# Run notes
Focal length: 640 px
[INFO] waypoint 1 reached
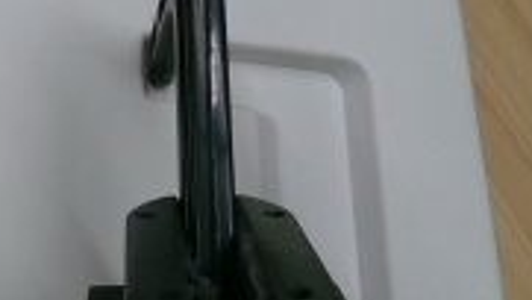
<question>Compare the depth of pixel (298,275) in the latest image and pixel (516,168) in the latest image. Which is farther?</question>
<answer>Pixel (516,168) in the latest image</answer>
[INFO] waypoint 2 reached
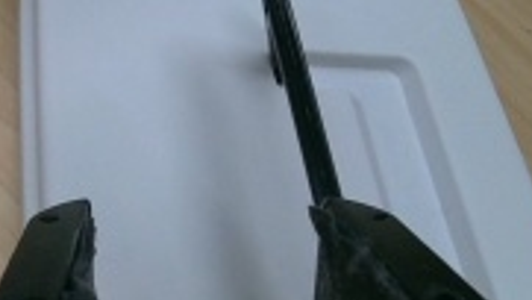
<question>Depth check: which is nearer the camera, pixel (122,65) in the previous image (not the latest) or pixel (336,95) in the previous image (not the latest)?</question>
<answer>Pixel (122,65) in the previous image (not the latest)</answer>
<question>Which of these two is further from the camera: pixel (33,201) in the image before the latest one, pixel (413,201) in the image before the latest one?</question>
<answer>Pixel (413,201) in the image before the latest one</answer>
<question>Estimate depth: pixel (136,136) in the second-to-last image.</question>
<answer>Around 14.0 centimetres</answer>
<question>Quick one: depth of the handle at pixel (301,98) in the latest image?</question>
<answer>Around 18.9 centimetres</answer>
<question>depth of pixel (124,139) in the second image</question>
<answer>Around 19.8 centimetres</answer>
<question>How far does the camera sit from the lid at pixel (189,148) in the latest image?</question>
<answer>Around 20.4 centimetres</answer>
